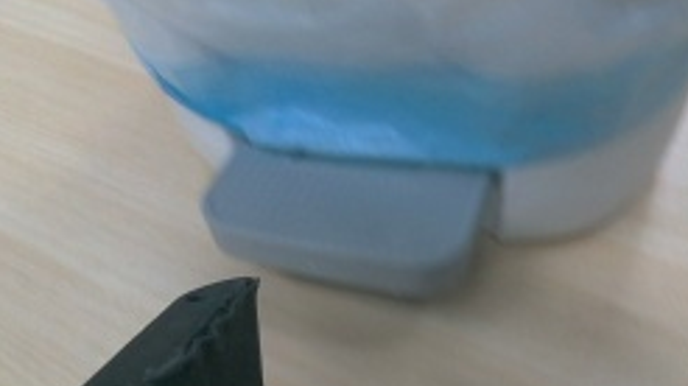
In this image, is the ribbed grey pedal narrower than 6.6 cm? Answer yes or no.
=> Yes.
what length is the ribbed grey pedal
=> 6.6 cm.
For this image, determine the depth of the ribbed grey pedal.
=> 14.3 cm.
